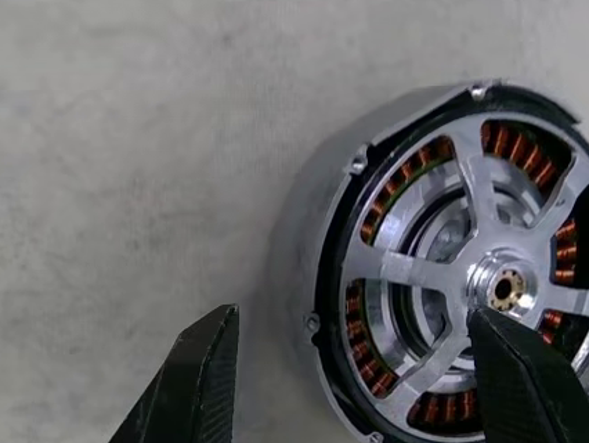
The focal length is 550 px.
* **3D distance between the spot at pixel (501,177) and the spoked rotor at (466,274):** 1.0 inches
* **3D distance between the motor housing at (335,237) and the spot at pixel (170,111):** 1.8 inches
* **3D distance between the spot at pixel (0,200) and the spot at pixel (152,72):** 1.6 inches
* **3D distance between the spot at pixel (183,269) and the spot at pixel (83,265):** 0.8 inches
